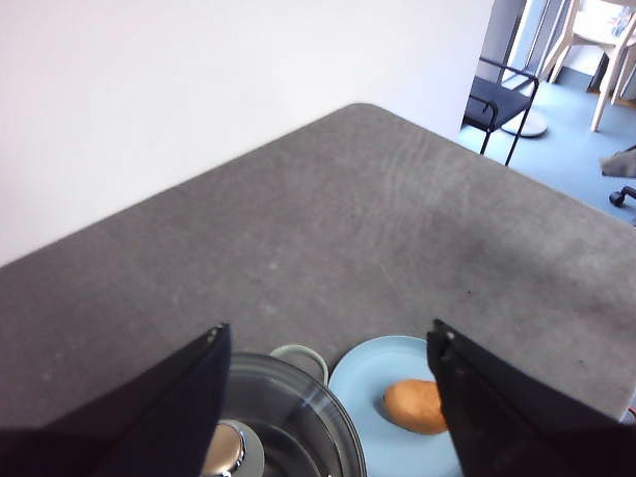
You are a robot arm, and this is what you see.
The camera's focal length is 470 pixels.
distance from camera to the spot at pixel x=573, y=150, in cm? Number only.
258.4
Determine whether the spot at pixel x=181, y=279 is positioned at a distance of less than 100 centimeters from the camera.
Yes.
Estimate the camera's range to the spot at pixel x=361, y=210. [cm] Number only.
87.2
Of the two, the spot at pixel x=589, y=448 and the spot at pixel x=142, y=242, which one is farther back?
spot at pixel x=142, y=242
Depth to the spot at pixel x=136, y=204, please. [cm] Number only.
85.8
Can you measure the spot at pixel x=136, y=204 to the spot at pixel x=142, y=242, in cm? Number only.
10.5
